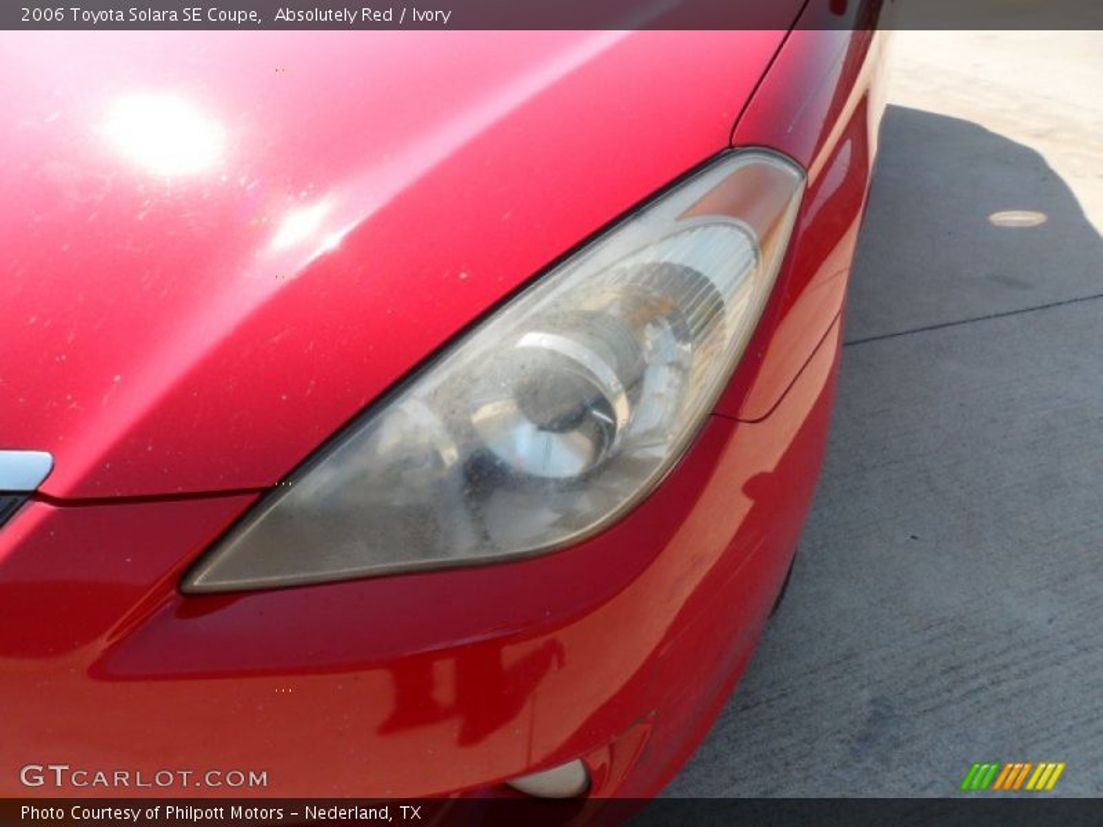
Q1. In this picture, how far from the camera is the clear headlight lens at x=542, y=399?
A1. 4.4 feet

